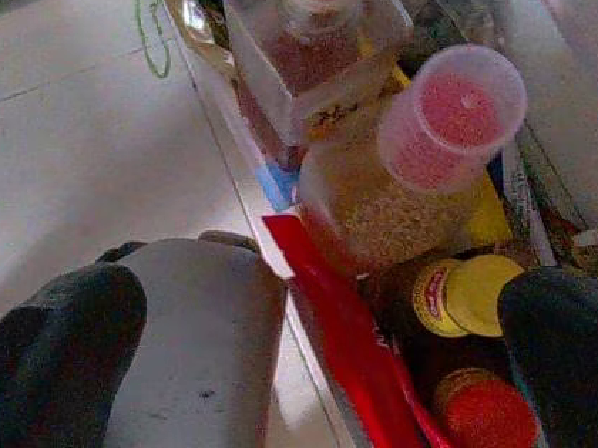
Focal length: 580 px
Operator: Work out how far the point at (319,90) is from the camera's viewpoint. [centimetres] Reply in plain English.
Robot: 25.2 cm or so.
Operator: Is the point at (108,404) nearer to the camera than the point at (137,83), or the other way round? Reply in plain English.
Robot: Closer: the point at (108,404)
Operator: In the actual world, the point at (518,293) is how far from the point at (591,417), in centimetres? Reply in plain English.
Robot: Estimated: 2.4 cm.
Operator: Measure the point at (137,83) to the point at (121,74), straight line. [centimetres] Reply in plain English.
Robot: approx 1.9 cm
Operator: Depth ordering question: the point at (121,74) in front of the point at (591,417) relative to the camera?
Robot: no
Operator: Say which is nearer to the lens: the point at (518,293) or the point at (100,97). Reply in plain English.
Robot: The point at (518,293), by the look of it.
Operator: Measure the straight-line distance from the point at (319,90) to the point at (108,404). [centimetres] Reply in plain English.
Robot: roughly 18.9 cm
